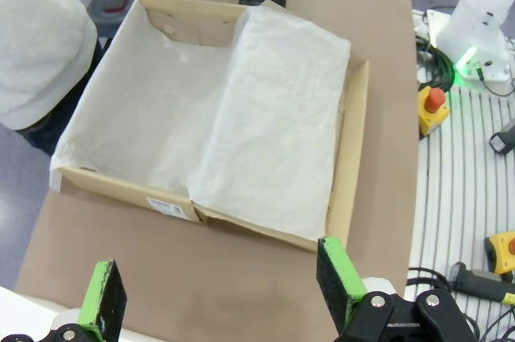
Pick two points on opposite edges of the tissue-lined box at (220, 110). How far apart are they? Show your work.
Real span ~ 43.1 cm
Edges: (91, 79), (361, 144)
Apparent span = sqrt((361 - 91)**2 + (144 - 79)**2) = 278 px
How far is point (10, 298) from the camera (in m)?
0.377
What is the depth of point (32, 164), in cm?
167.1
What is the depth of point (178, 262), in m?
0.528
